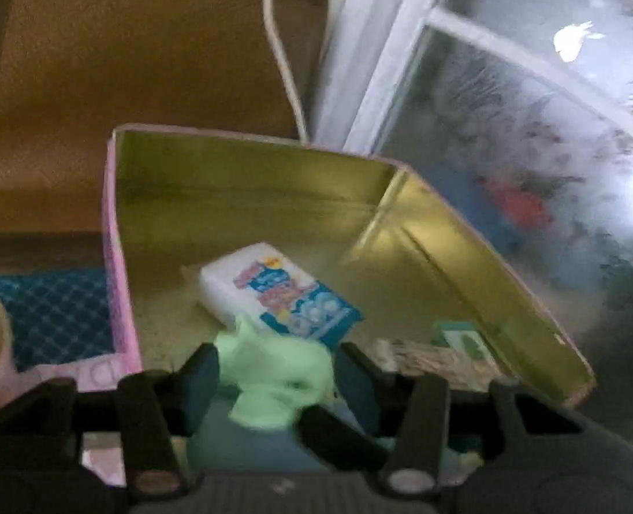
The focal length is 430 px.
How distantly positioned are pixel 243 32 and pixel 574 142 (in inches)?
13.44

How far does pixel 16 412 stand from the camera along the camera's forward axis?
0.07 m

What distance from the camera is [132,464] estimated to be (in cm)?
6.2

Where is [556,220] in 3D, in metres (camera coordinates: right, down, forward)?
(0.250, -0.036, 0.396)

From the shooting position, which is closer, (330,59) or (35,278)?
(35,278)

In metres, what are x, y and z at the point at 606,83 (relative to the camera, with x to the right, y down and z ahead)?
(0.287, -0.166, 0.324)

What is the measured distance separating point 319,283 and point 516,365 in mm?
187

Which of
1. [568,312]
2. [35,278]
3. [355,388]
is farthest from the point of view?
[568,312]

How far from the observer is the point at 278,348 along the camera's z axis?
19.1 centimetres

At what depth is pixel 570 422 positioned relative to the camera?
73mm

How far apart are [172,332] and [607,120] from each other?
42.3cm

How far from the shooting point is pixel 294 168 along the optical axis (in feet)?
1.31

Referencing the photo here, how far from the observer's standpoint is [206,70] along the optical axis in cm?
36.5

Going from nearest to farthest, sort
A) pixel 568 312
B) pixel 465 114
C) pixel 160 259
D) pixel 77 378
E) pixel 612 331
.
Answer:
pixel 77 378
pixel 160 259
pixel 612 331
pixel 568 312
pixel 465 114

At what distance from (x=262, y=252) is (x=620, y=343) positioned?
36.9 centimetres

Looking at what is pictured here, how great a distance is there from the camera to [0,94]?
0.867 feet

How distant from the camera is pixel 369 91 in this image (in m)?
0.52

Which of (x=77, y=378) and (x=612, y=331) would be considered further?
(x=612, y=331)

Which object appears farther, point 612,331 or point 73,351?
point 612,331

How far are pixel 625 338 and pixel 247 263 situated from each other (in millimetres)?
379

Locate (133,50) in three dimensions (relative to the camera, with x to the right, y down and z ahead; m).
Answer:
(-0.153, -0.177, 0.313)

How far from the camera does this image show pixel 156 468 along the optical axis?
2.42 inches

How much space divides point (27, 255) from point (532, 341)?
0.39 m
